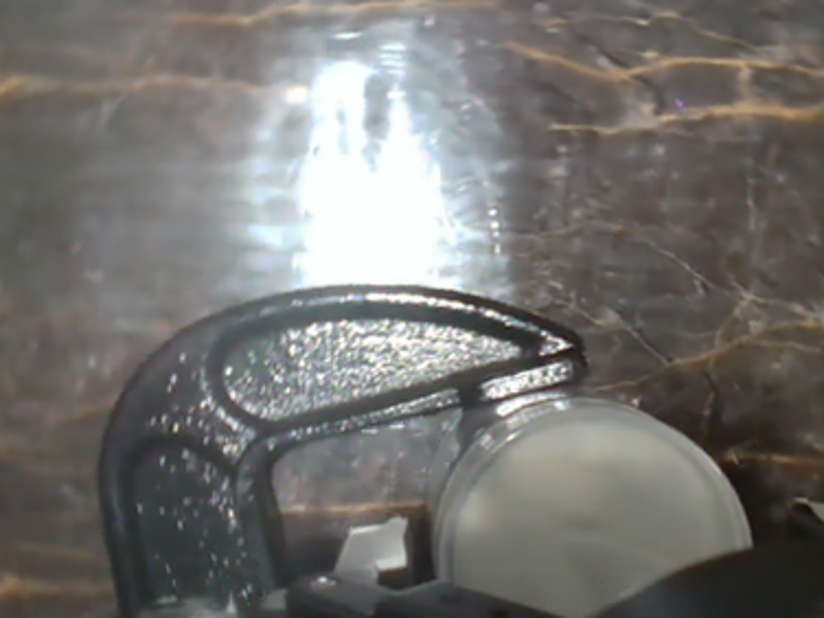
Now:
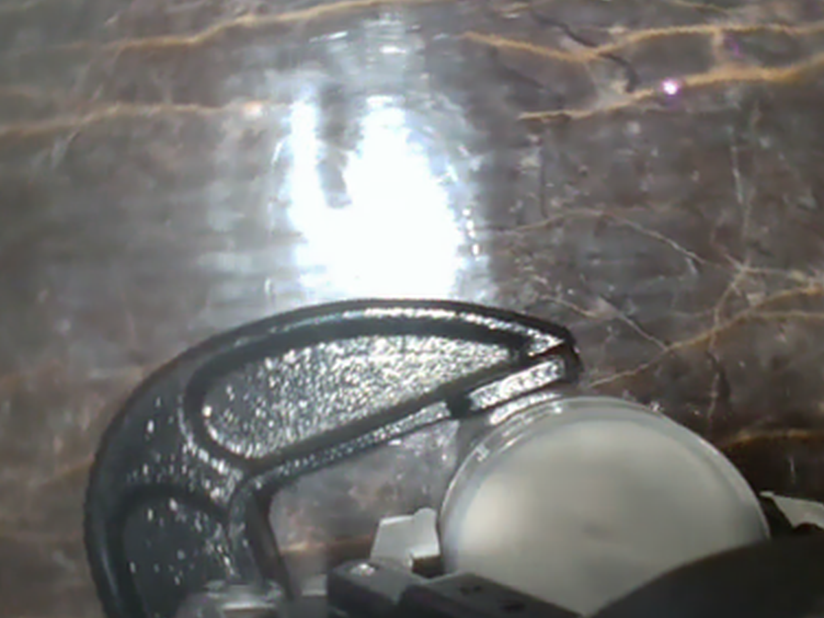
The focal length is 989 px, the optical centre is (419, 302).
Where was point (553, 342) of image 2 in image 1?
[563, 346]
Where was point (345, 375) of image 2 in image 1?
[363, 353]
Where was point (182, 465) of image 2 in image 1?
[199, 419]
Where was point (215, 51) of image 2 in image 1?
[266, 34]
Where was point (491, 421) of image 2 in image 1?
[498, 413]
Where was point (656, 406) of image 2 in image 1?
[653, 416]
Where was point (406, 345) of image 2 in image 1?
[424, 331]
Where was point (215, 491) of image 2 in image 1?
[228, 447]
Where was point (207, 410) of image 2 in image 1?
[227, 371]
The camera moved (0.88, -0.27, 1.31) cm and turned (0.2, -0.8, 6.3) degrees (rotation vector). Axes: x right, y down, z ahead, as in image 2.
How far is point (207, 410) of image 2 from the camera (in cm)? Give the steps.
In image 1: (227, 371)
Lens distortion: small
Without the rotation = (227, 371) rotated by (-0.2, 0.8, -6.3) degrees = (250, 394)
Disparity in x = 250 - 207 = 43 px
Pixels from centre = 250 - 419 = -169 px
Depth = (focal length * move right - pixels from centre * move ahead) / disparity = (989 * 0.88 - (-169) * 1.31) / 43 = (870.32 - (-221.39)) / 43 = 1091.71 / 43 = 25.4 cm
